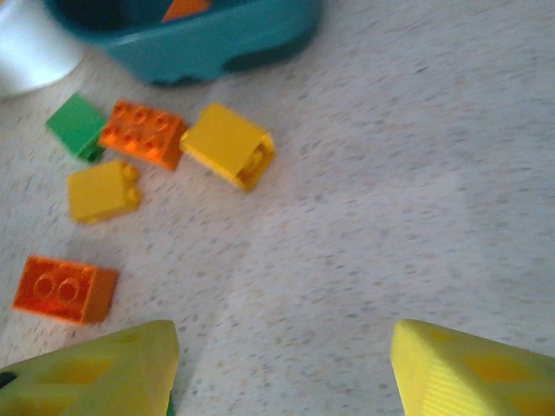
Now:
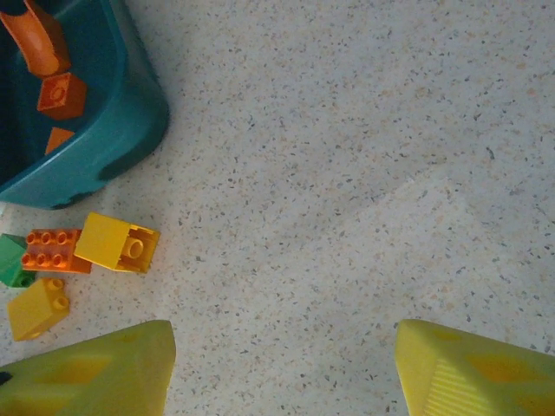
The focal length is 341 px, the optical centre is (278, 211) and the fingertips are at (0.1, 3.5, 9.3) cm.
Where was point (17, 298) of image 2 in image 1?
[81, 173]
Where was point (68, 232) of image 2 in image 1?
[170, 119]
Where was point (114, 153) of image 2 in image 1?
[260, 42]
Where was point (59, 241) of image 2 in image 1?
[155, 125]
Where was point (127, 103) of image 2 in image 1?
out of view
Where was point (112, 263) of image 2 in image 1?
[232, 171]
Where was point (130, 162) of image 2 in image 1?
[260, 61]
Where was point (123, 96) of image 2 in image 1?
out of view
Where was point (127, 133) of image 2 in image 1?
[285, 24]
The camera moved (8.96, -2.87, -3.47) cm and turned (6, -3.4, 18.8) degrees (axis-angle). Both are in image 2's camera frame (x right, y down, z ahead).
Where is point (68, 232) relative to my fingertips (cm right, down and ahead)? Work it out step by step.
Same point in image 1: (170, 119)
Lens distortion: small
With the camera's turn undone = (170, 119) rotated by (-6, 3.4, -18.8) degrees = (176, 192)
Shift in x = 176 - 68 = 108 px
Pixels from centre = 176 - 278 = -102 px
Depth = (focal length × move right - pixels from centre × move ahead) / shift = (341 × 8.96 - (-102) × (-3.47)) / 108 = (3055.36 - 353.94) / 108 = 2701.42 / 108 = 25.0 cm
Right of the camera ≈ -15.6 cm
Down from the camera ≈ 1.6 cm
From the fingertips = (right, down, depth) - fingertips = (-15.6, 1.6, 25.0) - (0.1, 3.5, 9.3) = (-15.7, -1.9, 15.7) cm
If I closed now, would that point be between the fingertips? no
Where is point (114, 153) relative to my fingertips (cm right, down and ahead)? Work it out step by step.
Same point in image 1: (260, 42)
Lens distortion: small
With the camera's turn undone = (260, 42) rotated by (-6, 3.4, -18.8) degrees = (235, 95)
Shift in x = 235 - 114 = 121 px
Pixels from centre = 235 - 278 = -43 px
Depth = (focal length × move right - pixels from centre × move ahead) / shift = (341 × 8.96 - (-43) × (-3.47)) / 121 = (3055.36 - 149.21) / 121 = 2906.15 / 121 = 24.0 cm
Right of the camera = (x - centre x) × depth / focal length = (114 - 278) × 24.0 / 341 = -11.5 cm
Down from the camera = (y - centre y) × depth / focal length = (153 - 211) × 24.0 / 341 = -4.1 cm
From the fingertips = (right, down, depth) - fingertips = (-11.5, -4.1, 24.0) - (0.1, 3.5, 9.3) = (-11.6, -7.6, 14.7) cm
If I closed now, would that point be between the fingertips? no
